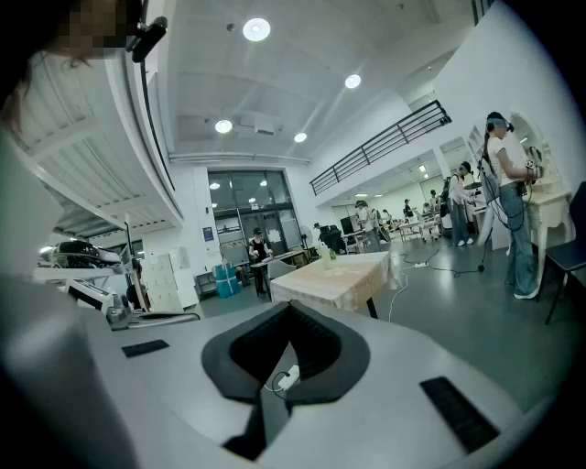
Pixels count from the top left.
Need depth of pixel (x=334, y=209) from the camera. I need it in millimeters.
Pixel (x=334, y=209) sits about 7296 mm away.

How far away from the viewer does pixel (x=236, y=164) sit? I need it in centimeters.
Approximately 503.8 cm.

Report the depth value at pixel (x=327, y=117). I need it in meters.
Looks like 4.459 m.

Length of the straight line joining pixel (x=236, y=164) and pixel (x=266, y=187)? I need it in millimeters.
It's about 1647 mm.

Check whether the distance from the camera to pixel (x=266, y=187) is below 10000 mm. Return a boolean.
True

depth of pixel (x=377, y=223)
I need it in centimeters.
Its depth is about 309.5 cm.

